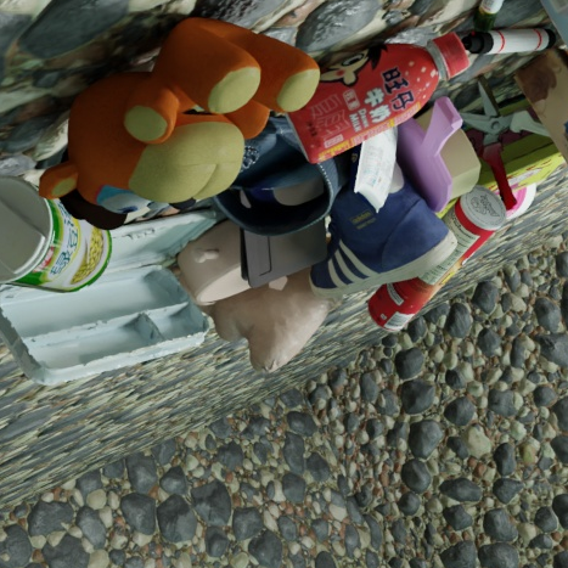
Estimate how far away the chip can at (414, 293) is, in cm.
119.2
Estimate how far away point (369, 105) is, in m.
0.782
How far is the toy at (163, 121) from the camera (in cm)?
64.1
